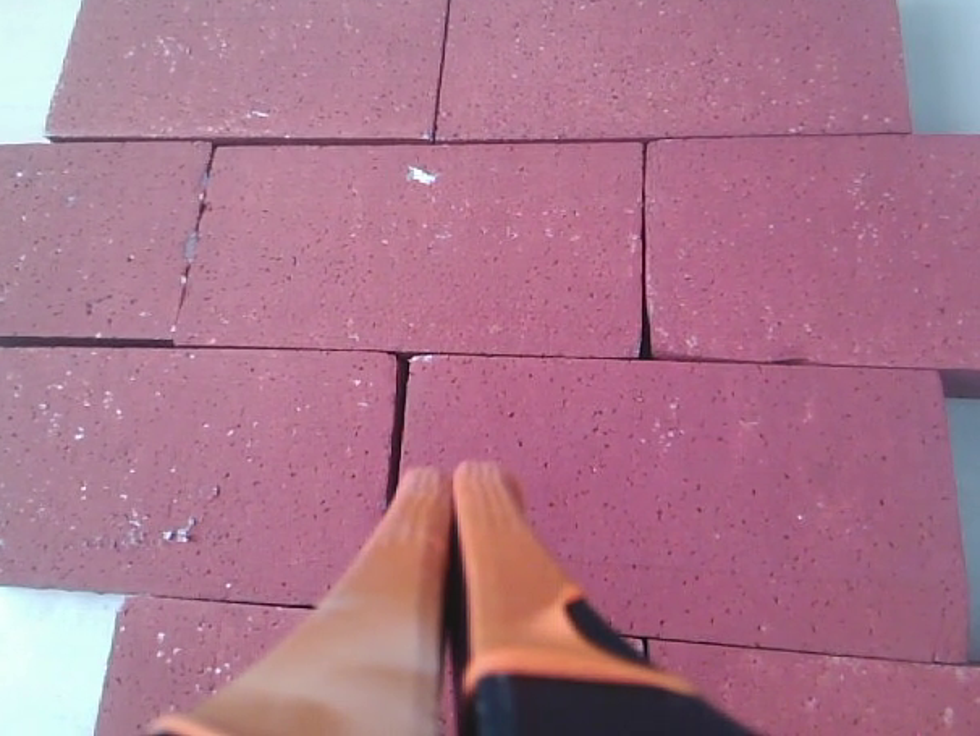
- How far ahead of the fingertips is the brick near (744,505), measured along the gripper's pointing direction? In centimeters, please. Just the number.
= 19.3
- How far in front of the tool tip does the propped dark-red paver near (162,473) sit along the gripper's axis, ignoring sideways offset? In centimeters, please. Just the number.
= 24.3
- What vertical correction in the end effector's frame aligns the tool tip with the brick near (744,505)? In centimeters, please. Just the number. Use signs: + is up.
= -12.7
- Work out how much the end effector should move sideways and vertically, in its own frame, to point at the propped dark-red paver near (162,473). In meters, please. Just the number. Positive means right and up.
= -0.143, -0.140
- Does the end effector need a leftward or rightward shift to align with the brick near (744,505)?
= right
